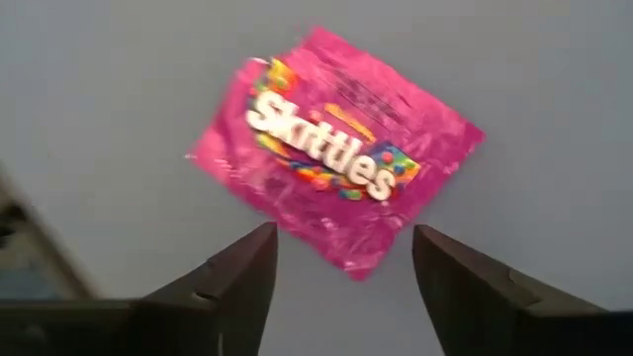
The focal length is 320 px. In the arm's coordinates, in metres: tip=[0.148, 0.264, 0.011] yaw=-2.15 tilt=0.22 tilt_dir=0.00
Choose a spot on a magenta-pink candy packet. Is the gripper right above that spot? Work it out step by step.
Magenta-pink candy packet: pixel (332, 143)
Spot straight below the gripper: (351, 217)
Gap right in the picture: about -0.008 m
Gap up in the picture: about 0.028 m
Picture right, in the arm's axes = (cos(yaw), sin(yaw)) = (cos(-2.15), sin(-2.15)) = (-0.547, -0.837)
Picture up, in the arm's axes = (-sin(yaw), cos(yaw)) = (0.837, -0.547)
Move = gap right * picture right + gap up * picture up = -0.008 * (-0.547, -0.837) + 0.028 * (0.837, -0.547) = (0.028, -0.009) m
Target = tip + move = (0.148, 0.264) + (0.028, -0.009) = (0.176, 0.255) m
Distance to move = sqrt(0.028^2 + (-0.009)^2) = 0.029 m
Lined up (within 0.02 m)? 0.029 >= 0.02, so no
